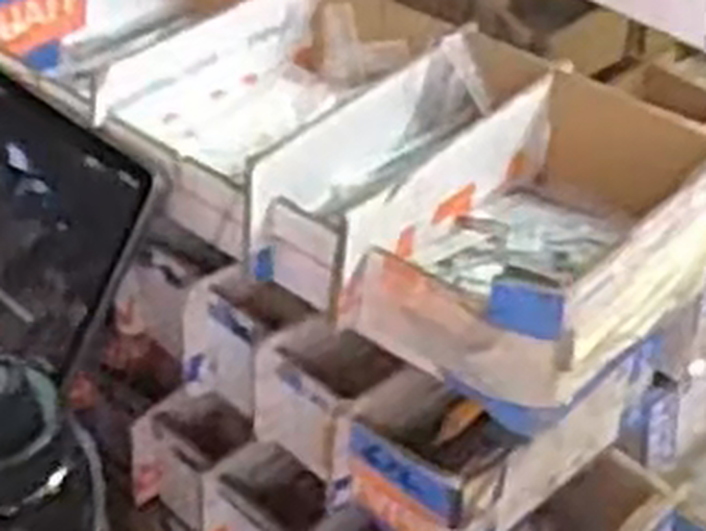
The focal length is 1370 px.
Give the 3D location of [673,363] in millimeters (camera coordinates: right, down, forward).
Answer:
(171, 52, 728)

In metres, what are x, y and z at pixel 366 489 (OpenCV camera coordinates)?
(0.007, 0.106, 0.663)

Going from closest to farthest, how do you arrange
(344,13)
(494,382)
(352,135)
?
(494,382) < (352,135) < (344,13)

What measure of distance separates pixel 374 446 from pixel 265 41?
0.910ft

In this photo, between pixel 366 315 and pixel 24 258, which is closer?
pixel 366 315

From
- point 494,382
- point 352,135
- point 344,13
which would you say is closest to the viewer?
point 494,382

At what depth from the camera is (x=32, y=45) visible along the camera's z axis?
2.694 ft

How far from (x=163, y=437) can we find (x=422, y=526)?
182mm

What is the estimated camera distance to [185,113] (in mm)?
769

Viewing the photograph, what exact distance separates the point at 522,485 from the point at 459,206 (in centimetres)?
14.0

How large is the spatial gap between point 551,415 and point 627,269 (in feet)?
0.235

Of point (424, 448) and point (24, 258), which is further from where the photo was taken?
point (24, 258)

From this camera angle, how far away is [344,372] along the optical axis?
0.682 metres

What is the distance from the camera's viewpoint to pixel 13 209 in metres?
0.755

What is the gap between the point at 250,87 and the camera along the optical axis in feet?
2.631

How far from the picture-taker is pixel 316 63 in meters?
0.826

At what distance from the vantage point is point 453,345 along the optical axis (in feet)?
1.995

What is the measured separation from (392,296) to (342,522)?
0.407 feet

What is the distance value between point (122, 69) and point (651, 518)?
0.359 meters

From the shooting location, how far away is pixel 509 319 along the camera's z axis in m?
0.569

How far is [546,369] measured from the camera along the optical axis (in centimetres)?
57.8

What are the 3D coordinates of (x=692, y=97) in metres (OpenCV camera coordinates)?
(0.217, -0.107, 0.860)

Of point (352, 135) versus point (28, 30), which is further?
point (28, 30)
